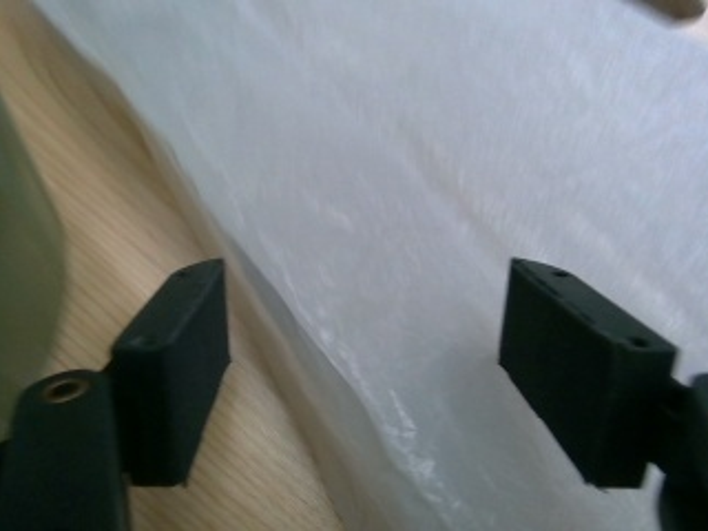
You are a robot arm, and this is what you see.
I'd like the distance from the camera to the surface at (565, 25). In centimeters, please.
20.7cm.

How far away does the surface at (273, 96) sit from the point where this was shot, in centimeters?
16.7cm.

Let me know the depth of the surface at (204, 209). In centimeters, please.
13.9cm.

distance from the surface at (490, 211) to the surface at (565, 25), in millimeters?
113mm.

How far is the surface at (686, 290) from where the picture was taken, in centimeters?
14.0cm.

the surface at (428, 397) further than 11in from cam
No.

